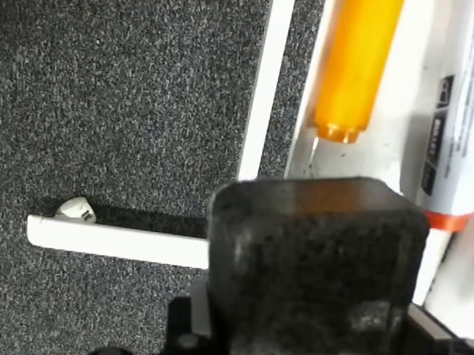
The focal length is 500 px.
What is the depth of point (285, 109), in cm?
92.7
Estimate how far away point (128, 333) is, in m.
1.16
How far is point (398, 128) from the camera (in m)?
0.16
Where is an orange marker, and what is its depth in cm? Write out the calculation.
Pixel: (367, 50)
Edge pixels: (328, 53), (383, 68)
Apparent span = sqrt((383 - 328)^2 + (68 - 53)^2) = 57 px
Real span: about 1.6 cm
Distance = focal length * real span / apparent span = 500 * 1.6 / 57 = 14.0 cm
